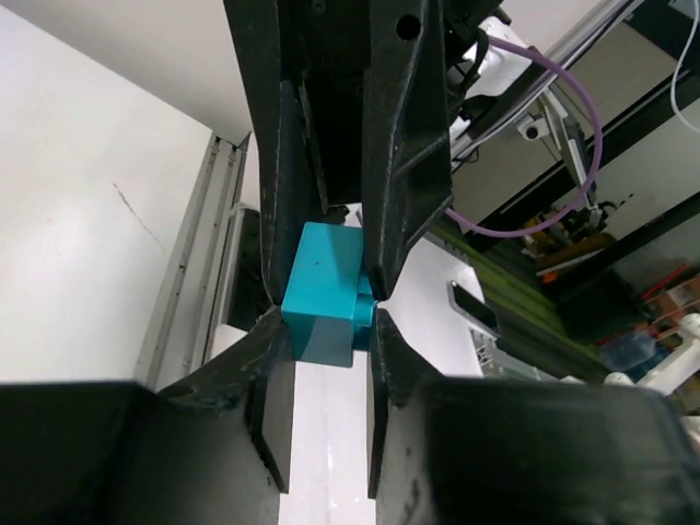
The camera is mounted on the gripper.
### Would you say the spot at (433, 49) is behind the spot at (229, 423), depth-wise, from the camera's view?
yes

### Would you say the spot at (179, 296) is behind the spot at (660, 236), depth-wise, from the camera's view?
no

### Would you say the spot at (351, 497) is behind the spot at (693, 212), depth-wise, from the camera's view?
no

